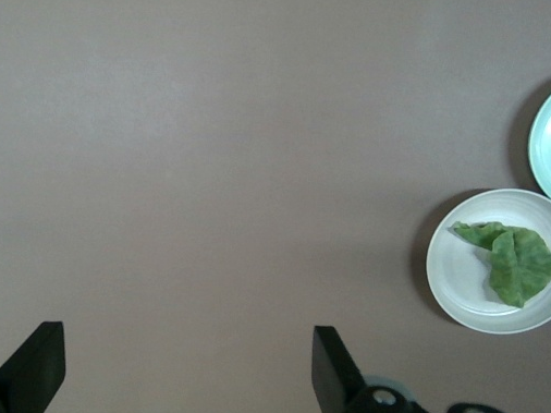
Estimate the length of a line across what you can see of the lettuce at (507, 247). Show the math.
Actual span: about 11.6 cm
Endpoints: (490, 222), (537, 293)
Span in the image = sqrt((537 - 490)^2 + (293 - 222)^2) = 85 px
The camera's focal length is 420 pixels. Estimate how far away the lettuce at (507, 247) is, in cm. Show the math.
Distance = focal length * actual span / span in the image = 420 * 11.6 / 85 = 57.3 cm
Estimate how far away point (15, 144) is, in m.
0.633
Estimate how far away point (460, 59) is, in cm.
55.7
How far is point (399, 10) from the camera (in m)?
0.558
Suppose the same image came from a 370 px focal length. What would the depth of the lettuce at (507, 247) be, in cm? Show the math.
Distance = focal length * actual span / span in the image = 370 * 11.6 / 85 = 50.5 cm
